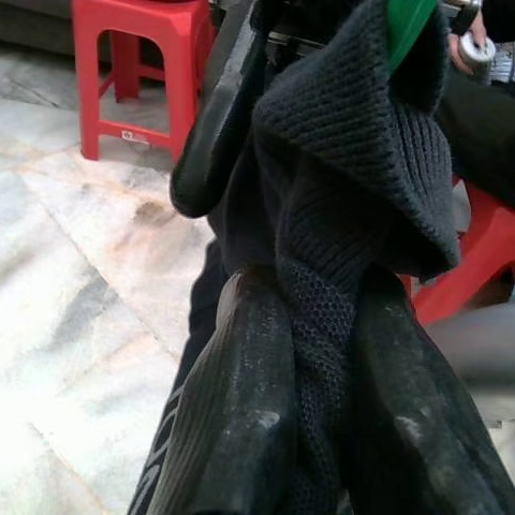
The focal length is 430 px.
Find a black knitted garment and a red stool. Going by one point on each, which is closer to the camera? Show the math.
Black knitted garment: at (352, 150), depth: about 6.2 cm
Red stool: at (178, 26), depth: about 101.7 cm
Comparison: 6.2 < 101.7
Closer to the camera: black knitted garment
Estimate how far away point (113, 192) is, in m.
1.193
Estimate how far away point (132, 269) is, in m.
1.050
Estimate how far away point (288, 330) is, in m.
0.064
